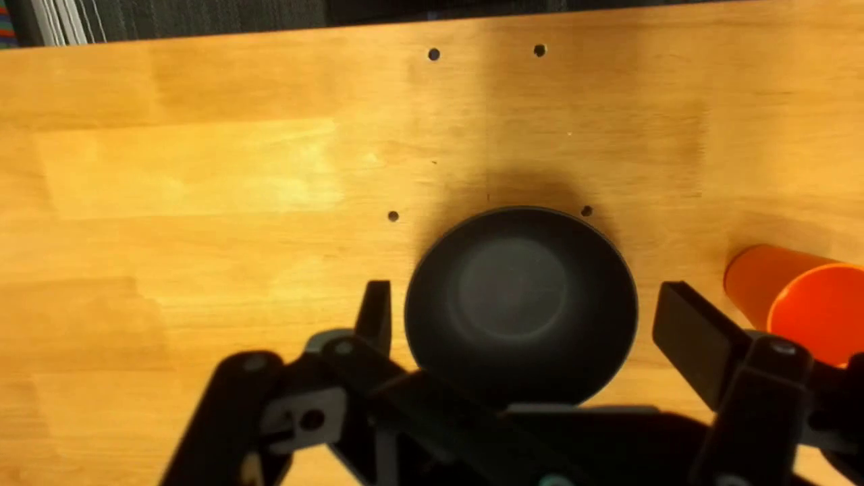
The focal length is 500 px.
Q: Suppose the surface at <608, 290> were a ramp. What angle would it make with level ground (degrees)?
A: 66°
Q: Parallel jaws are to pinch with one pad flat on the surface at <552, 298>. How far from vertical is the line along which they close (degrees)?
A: 2°
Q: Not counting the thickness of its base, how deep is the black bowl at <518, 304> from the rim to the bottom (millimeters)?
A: 62 millimetres
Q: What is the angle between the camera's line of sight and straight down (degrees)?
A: 16°
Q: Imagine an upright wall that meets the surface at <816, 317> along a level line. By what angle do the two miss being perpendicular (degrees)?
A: 81°
